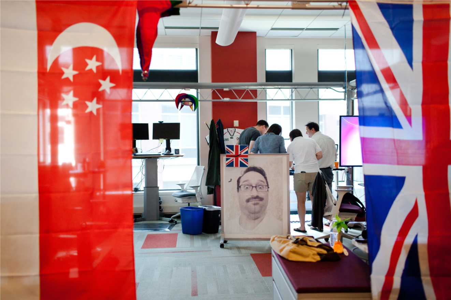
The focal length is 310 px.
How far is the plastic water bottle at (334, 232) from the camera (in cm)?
250.4
